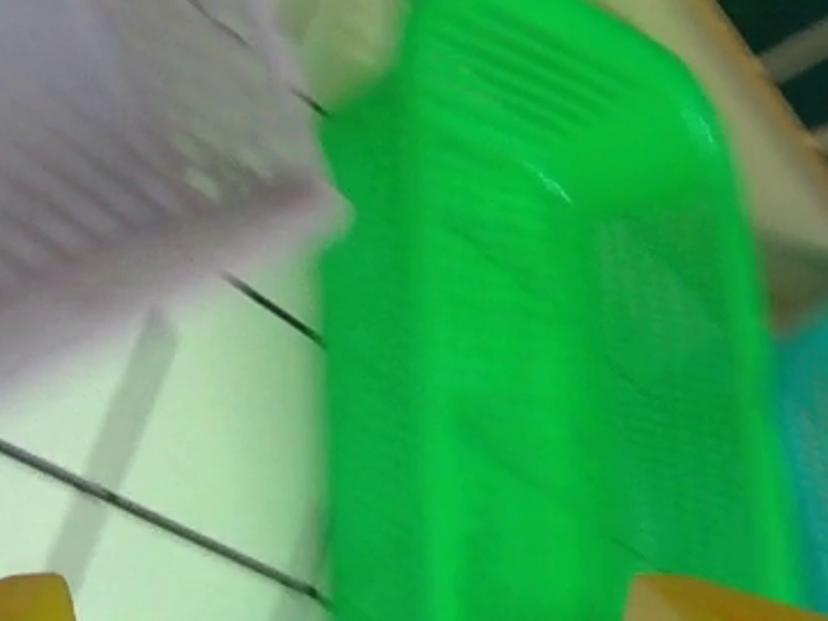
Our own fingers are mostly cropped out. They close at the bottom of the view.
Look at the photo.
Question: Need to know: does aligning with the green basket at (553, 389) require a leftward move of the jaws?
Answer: No

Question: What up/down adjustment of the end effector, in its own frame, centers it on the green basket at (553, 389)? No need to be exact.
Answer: Move 20 cm down.

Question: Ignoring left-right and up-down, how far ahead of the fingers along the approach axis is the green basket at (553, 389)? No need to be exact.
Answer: 36 cm from the fingertips.

